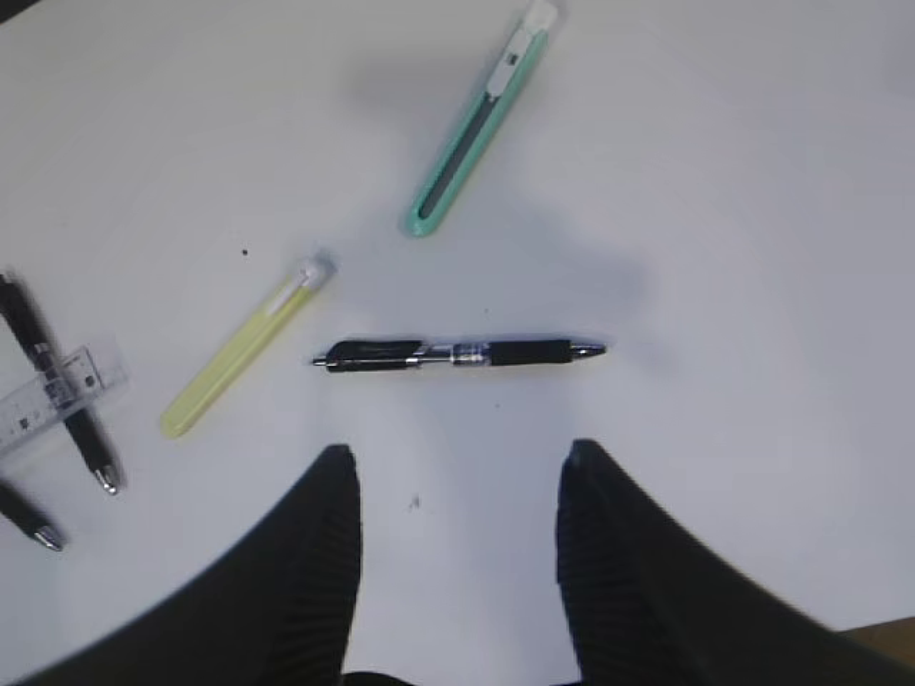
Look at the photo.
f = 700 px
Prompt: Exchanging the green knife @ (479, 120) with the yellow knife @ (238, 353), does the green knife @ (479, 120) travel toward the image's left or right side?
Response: left

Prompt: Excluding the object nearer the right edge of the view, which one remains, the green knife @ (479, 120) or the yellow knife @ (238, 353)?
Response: the yellow knife

